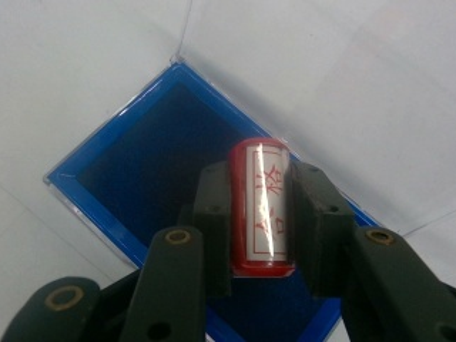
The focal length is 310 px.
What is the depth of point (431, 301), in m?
0.052
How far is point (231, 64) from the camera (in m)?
0.172
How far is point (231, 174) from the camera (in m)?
0.101
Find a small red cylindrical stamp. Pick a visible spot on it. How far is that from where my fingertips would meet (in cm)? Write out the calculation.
Where the fingertips would meet: pixel (256, 188), depth ≈ 11.2 cm
Small red cylindrical stamp: pixel (258, 158), depth ≈ 9.7 cm
Forward = object depth − fingertip depth = 9.7 − 11.2 = -1.5 cm
Right of the fingertips ≈ 0.0 cm
Down from the fingertips ≈ -1.0 cm
Total distance = √(forward² + right² + down²) = √((-1.5)² + 0.0² + (-1.0)²) = 1.8 cm
